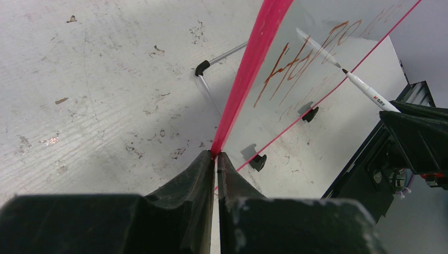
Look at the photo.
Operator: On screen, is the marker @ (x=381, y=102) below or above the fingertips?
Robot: above
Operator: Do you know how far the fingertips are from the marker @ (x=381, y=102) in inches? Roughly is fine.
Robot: 9
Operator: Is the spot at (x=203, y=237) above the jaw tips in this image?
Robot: no
